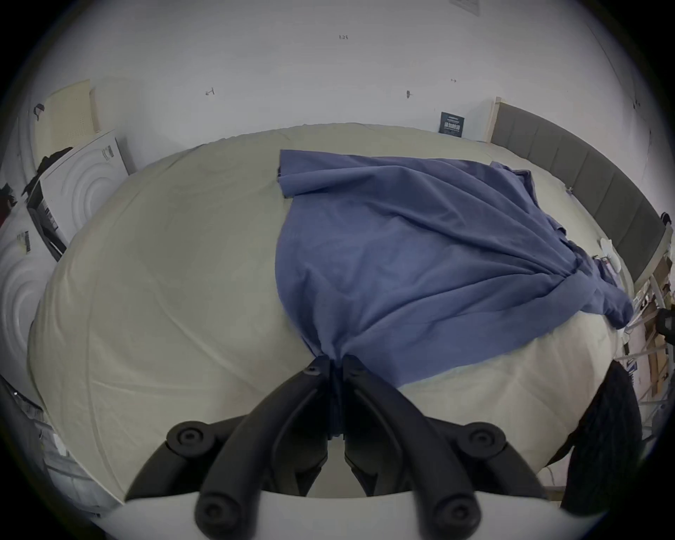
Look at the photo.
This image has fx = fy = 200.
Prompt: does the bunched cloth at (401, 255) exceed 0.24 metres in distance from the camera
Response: No.

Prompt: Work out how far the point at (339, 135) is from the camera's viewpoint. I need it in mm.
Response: The camera is 532 millimetres from the point at (339, 135).

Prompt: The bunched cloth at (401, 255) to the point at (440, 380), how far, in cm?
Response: My estimate is 10.9 centimetres.

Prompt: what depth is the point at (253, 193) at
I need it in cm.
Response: The point at (253, 193) sits about 27.0 centimetres away.

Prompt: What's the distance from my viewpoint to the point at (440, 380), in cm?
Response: I'd say 11.5 centimetres.

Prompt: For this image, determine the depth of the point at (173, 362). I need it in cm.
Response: I'd estimate 11.7 centimetres.

